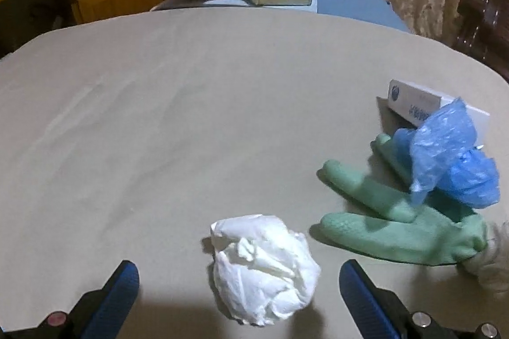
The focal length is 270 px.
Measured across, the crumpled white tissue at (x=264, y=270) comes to 51 mm.
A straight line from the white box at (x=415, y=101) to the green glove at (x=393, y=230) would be 119 mm long.
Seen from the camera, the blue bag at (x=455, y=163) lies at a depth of 128 mm.
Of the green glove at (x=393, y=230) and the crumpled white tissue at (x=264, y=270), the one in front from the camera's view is the crumpled white tissue.
